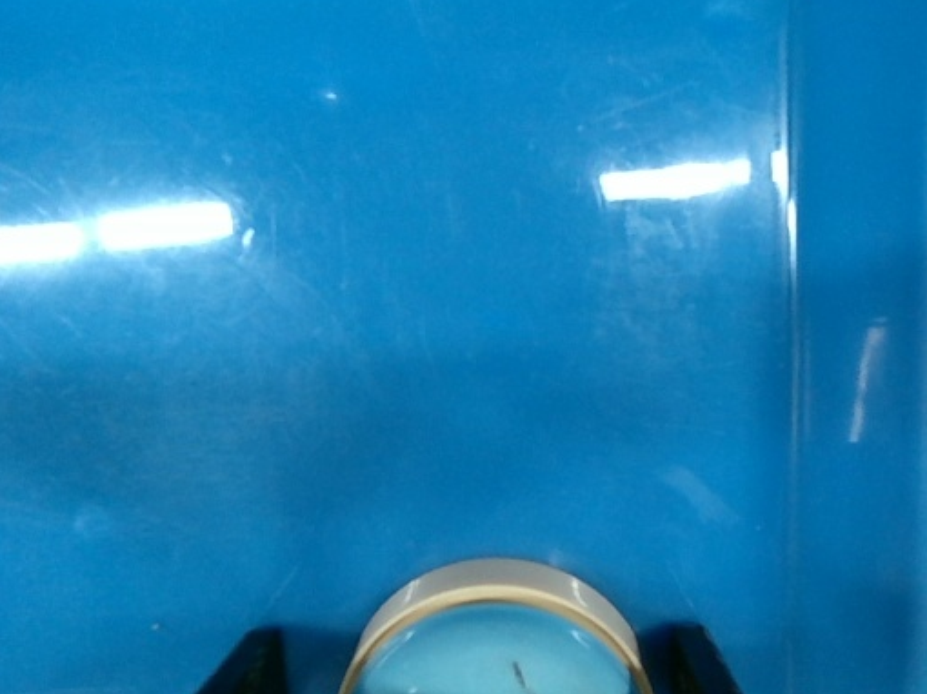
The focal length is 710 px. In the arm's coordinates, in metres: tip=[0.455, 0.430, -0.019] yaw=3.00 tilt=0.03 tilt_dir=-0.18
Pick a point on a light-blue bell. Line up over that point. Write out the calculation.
Light-blue bell: pixel (498, 685)
Where the gripper would land: (477, 643)
Offset right in the picture ≈ 0.008 m
Offset up in the picture ≈ 0.015 m (as if seen from straight overhead; perspective puts the point's pixel below the landing spot)
Picture right, in the arm's axes = (cos(yaw), sin(yaw)) = (cos(3.00), sin(3.00)) = (-0.990, 0.141)
Picture up, in the arm's axes = (-sin(yaw), cos(yaw)) = (-0.141, -0.990)
Move = offset right * picture right + offset up * picture up = 0.008 * (-0.990, 0.141) + 0.015 * (-0.141, -0.990) = (-0.010, -0.014) m
Goal = tip + move = (0.455, 0.430) + (-0.010, -0.014) = (0.445, 0.416) m
Distance to move = sqrt((-0.010)^2 + (-0.014)^2) = 0.017 m
Lined up to begin with (within 0.02 m)? 0.017 < 0.02, so yes
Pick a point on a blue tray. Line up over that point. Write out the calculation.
Blue tray: pixel (486, 277)
Where the gripper would land: (477, 643)
Offset right in the picture ≈ 0.005 m
Offset up in the picture ≈ 0.084 m
Picture right, in the arm's axes = (cos(yaw), sin(yaw)) = (cos(3.00), sin(3.00)) = (-0.990, 0.141)
Picture up, in the arm's axes = (-sin(yaw), cos(yaw)) = (-0.141, -0.990)
Move = offset right * picture right + offset up * picture up = 0.005 * (-0.990, 0.141) + 0.084 * (-0.141, -0.990) = (-0.017, -0.082) m
Goal = tip + move = (0.455, 0.430) + (-0.017, -0.082) = (0.438, 0.348) m
Distance to move = sqrt((-0.017)^2 + (-0.082)^2) = 0.084 m
Lined up to begin with (within 0.02 m)? 0.084 >= 0.02, so no
